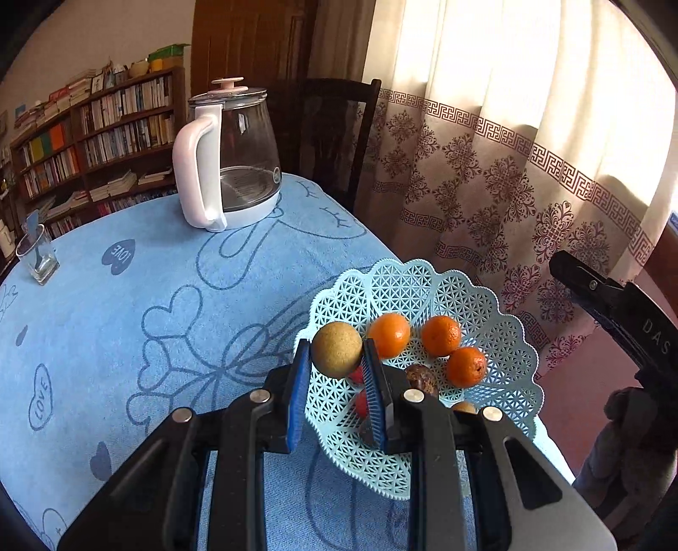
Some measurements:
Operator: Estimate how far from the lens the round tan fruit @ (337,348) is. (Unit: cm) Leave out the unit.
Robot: 11
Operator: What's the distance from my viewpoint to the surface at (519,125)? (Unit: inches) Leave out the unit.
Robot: 18
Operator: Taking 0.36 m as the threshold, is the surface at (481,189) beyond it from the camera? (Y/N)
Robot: Y.
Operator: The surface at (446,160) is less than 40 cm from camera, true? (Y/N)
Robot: N.
